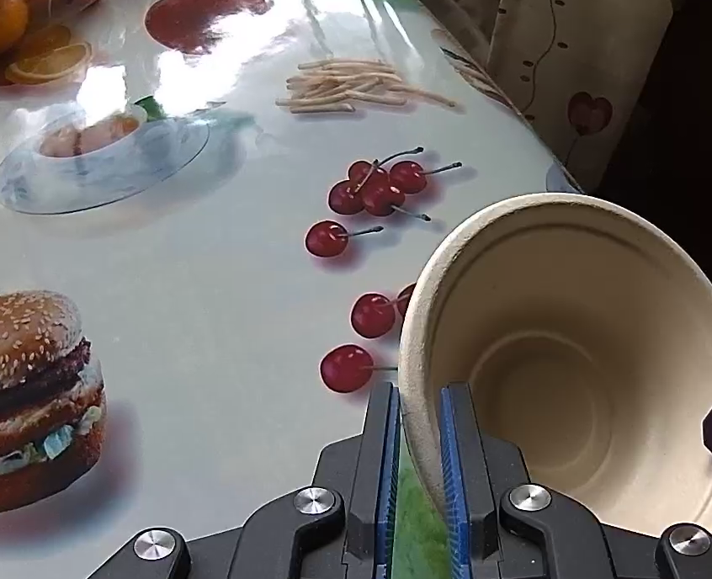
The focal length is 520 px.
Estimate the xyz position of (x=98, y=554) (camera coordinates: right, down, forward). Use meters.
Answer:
(-0.090, 0.090, 0.144)

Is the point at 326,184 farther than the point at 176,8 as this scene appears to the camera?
No

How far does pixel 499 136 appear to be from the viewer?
0.264 meters

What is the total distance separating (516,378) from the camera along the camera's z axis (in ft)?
0.585

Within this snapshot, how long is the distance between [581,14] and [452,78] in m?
0.188

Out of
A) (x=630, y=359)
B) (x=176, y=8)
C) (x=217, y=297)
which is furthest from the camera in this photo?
(x=176, y=8)

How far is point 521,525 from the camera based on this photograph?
0.074 m

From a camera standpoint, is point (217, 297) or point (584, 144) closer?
point (217, 297)

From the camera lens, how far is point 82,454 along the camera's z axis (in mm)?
159

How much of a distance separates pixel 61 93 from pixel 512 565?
0.941ft

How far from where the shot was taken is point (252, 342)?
194 mm

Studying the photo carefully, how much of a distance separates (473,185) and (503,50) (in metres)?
0.225

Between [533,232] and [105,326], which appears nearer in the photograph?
[533,232]

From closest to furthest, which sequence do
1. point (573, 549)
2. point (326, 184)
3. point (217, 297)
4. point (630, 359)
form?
point (573, 549) → point (630, 359) → point (217, 297) → point (326, 184)

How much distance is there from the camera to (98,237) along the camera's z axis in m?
0.200

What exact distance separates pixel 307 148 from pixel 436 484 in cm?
17.4

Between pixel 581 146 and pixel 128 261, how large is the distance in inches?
16.00

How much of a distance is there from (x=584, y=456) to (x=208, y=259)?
0.166 m

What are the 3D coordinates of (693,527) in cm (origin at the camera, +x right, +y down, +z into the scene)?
(5.2, 3.9, 6.3)

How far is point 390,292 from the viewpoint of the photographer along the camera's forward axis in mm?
213

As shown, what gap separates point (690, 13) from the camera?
617 millimetres

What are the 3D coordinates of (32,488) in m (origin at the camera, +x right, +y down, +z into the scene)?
(-0.116, 0.071, 0.148)

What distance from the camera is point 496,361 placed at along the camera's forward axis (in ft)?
0.578
